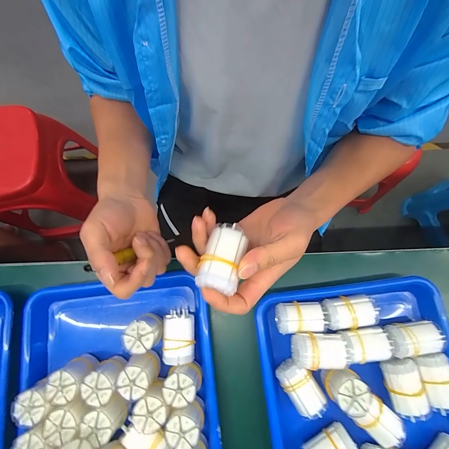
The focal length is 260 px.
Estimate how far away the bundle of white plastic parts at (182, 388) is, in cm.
31.1
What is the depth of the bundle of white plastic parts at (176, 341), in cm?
34.4
